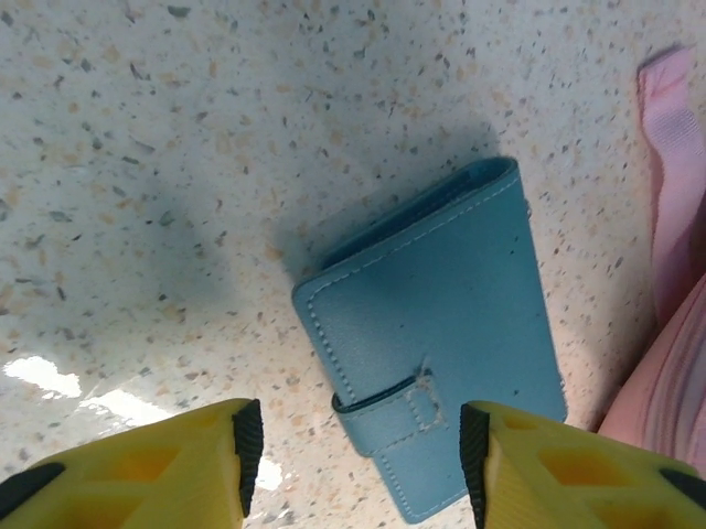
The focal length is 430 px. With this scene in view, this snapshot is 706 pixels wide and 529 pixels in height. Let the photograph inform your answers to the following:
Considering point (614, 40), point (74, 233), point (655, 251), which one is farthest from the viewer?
point (655, 251)

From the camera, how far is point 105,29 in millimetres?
87

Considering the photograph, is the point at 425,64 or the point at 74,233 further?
the point at 425,64

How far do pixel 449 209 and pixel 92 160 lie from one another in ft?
0.278

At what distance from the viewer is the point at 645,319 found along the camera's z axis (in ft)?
0.670

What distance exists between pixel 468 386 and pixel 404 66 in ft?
0.315

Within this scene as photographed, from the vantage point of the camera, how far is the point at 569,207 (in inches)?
6.33

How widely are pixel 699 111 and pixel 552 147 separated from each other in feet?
0.288

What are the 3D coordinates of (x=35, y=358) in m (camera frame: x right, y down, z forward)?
(-0.072, 0.022, 0.097)

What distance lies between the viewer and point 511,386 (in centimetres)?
14.2

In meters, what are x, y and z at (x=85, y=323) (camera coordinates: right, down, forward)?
(-0.062, 0.014, 0.099)

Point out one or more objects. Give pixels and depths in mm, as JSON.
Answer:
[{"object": "wallet", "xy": [436, 347], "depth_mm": 124}]

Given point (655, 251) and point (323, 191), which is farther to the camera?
point (655, 251)

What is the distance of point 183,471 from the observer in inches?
2.43

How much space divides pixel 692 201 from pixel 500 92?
0.118 metres

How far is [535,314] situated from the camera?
0.453ft

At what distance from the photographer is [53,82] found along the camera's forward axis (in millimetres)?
86

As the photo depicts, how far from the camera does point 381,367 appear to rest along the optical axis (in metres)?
0.119
